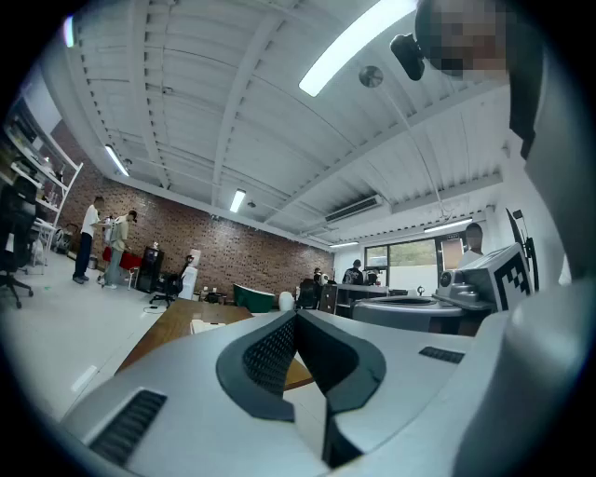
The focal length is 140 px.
* **range the table seen at (177,320) to pixel (194,242) (m):** 3.5
* **depth to pixel (213,320) (m):** 0.7
* **farther from viewpoint pixel (347,199) vs the table seen at (177,320):** pixel (347,199)
* **pixel (278,252) depth estimate (m):** 4.6
* **front-most of pixel (229,204), pixel (194,242):** pixel (194,242)
* **pixel (229,211) distance from viewpoint (m):** 3.9
